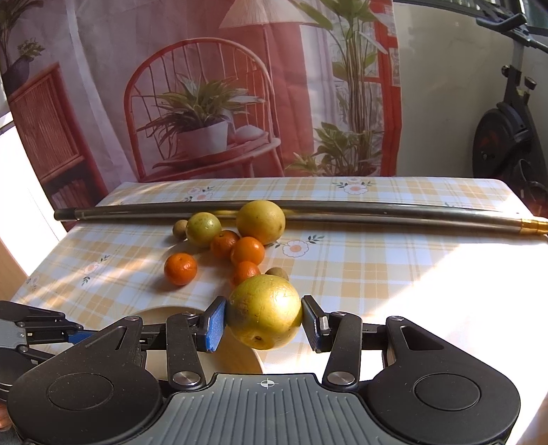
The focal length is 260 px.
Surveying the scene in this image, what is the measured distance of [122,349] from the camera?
5.9 cm

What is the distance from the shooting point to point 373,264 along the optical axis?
0.898 feet

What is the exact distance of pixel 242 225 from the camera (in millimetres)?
309

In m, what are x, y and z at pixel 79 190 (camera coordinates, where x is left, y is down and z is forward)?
(0.557, -0.103, 0.602)

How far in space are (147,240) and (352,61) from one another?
767mm

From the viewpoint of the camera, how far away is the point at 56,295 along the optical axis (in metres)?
0.299

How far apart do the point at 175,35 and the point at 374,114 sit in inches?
26.59

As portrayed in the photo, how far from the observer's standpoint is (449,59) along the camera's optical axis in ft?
2.881

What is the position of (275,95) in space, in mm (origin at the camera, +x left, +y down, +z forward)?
(-8, -364, 691)

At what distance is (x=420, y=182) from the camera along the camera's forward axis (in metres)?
0.406

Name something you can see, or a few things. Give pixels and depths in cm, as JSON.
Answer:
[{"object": "large yellow-green citrus", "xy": [264, 312], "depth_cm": 11.7}]

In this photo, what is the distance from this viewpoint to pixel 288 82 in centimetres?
68.0

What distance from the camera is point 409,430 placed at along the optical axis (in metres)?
0.033

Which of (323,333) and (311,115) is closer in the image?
(323,333)

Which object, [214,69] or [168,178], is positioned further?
[168,178]

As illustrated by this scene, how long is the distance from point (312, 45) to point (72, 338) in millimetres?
831

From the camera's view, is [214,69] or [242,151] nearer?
[214,69]

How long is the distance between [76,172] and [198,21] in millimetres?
522
